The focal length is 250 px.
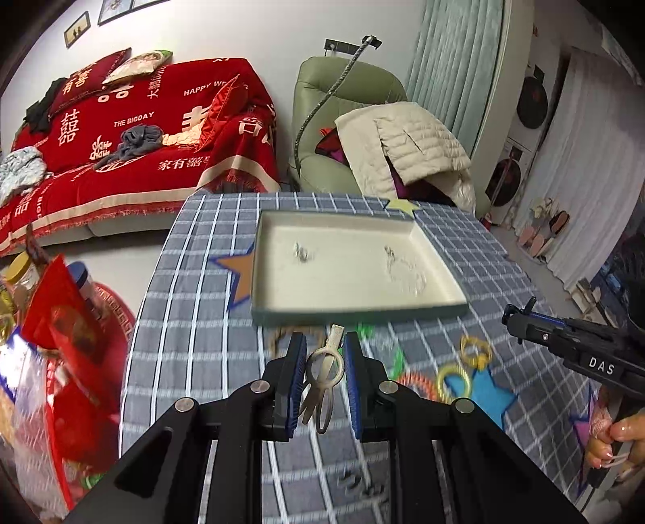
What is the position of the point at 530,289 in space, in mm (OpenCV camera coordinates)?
(464, 31, 421)

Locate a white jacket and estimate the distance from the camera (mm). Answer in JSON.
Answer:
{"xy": [383, 141], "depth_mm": 741}

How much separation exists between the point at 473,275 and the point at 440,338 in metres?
0.192

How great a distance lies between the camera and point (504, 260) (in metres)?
0.485

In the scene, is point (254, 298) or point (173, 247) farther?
point (173, 247)

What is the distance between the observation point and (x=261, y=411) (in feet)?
0.220

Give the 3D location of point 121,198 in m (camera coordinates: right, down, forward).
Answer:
(-0.906, -0.342, 0.789)

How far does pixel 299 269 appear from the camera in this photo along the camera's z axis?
13.71 inches

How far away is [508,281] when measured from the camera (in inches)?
16.59

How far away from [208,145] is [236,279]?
0.933m

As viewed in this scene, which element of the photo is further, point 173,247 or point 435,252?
point 435,252

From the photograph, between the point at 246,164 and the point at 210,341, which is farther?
the point at 246,164

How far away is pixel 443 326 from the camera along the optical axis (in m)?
0.313

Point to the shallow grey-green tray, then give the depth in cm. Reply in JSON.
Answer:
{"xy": [355, 312], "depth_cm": 27.1}

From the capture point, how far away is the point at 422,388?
237mm

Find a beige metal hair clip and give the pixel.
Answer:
(323, 375)

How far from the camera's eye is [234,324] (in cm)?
26.7

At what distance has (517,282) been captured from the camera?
43.0 centimetres

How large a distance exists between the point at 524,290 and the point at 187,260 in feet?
2.109

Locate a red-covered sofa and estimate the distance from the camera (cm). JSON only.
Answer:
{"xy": [133, 133], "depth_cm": 84.7}

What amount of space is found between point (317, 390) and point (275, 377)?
3.6 cm
